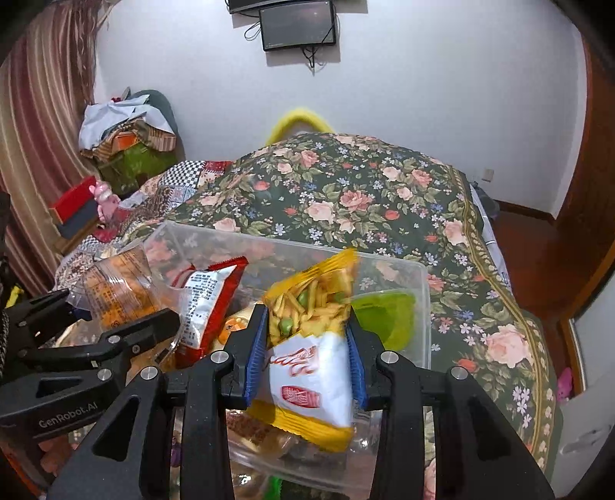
### Is a red-and-white packet in the frame? Yes or no?
Yes.

### Find a pastry packet and give the pixel.
(112, 292)

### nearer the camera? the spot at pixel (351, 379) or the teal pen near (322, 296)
Teal pen not visible.

